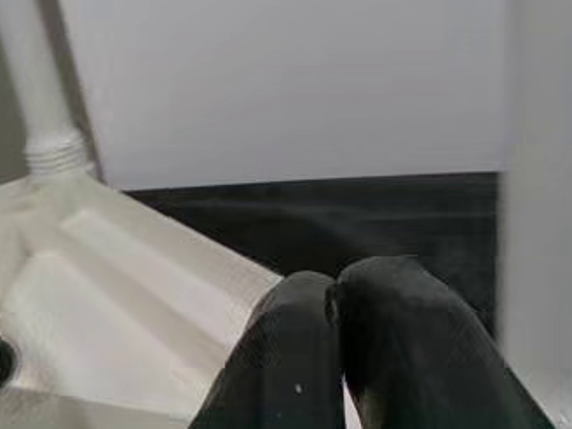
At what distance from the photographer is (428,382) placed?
6.6cm

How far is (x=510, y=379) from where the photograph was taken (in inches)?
2.70

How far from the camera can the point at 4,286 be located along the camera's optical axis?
19.44 inches

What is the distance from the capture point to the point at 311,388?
6.8 centimetres

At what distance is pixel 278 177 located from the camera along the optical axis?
0.583 m

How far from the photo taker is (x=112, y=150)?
0.609m

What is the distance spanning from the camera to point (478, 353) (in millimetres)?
69

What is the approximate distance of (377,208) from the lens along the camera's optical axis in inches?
22.62

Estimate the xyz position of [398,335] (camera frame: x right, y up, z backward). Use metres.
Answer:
(0.011, -0.012, -0.072)

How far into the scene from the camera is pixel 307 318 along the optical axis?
79 millimetres
